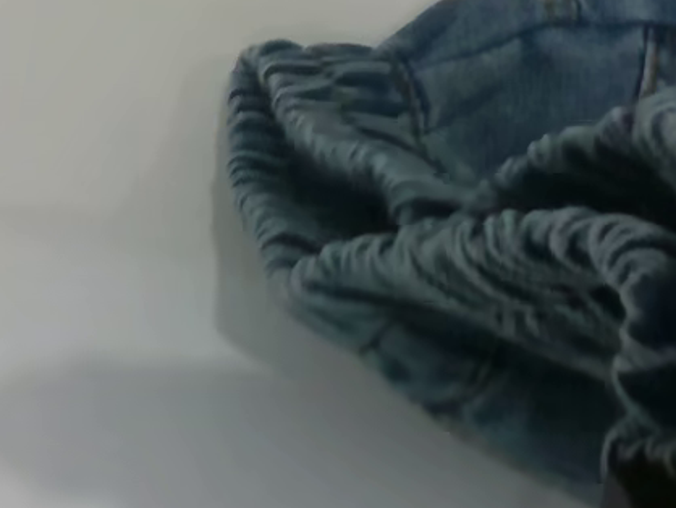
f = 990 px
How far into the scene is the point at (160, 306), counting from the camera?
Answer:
258 mm
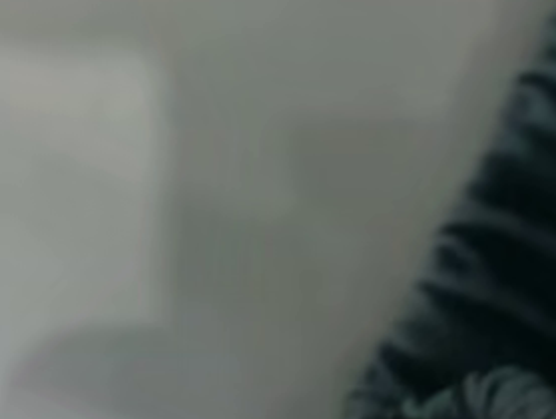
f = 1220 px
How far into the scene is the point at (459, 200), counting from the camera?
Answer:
124 mm
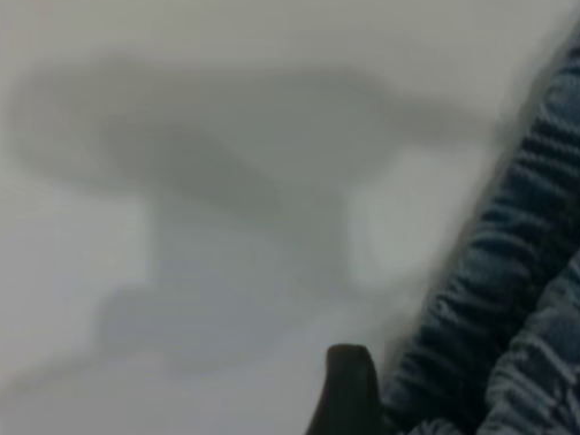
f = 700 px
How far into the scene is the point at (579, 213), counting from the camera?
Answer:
170 mm
